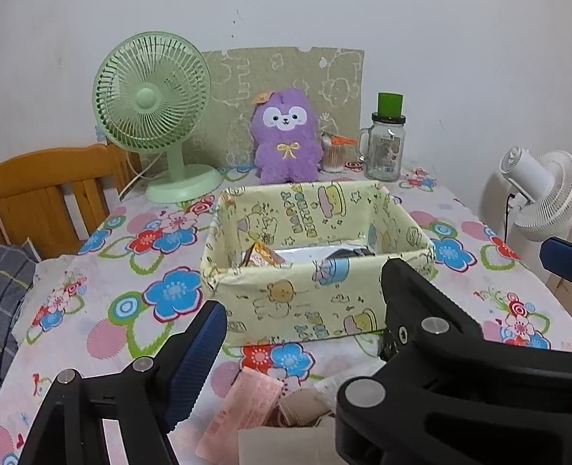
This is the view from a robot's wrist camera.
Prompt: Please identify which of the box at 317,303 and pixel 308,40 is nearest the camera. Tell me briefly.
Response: The box at 317,303 is nearer the lens.

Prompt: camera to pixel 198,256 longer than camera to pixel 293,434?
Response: yes

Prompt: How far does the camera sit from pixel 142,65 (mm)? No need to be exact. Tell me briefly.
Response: 377 mm or so.

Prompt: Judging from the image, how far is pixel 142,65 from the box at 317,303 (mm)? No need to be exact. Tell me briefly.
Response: approx 439 mm

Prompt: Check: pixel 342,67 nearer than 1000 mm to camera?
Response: yes

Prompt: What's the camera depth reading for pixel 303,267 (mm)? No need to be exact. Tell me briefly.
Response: 215 mm.

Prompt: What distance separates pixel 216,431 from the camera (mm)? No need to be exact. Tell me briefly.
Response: The camera is 186 mm from pixel 216,431.

